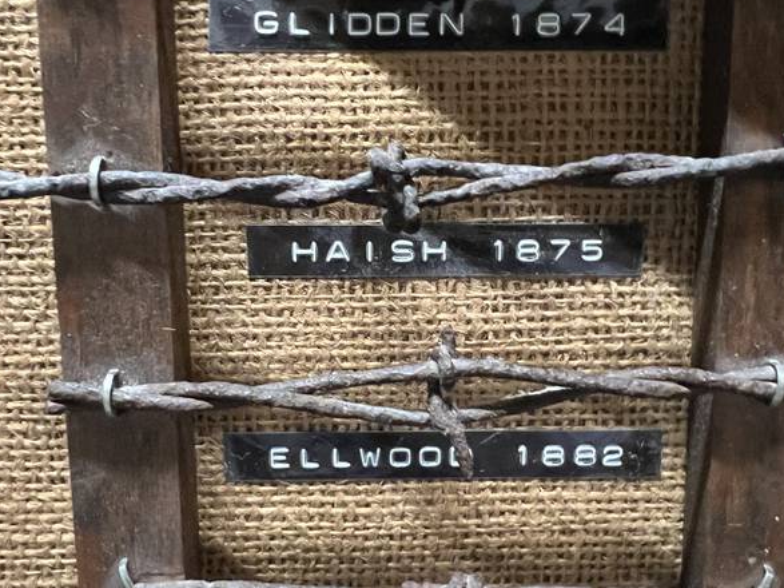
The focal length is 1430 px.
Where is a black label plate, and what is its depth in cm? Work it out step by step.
Location: (434, 23)
Edge pixels: (210, 23), (667, 15)
Size in pixels = √((667 - 210)² + (23 - 15)²) = 457 px
True size ≈ 7.7 cm
Distance from the camera = focal length × true size / size in pixels = 1430 × 7.7 / 457 = 24.1 cm
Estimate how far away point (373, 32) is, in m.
0.243
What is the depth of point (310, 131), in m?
0.246
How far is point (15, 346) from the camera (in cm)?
25.5
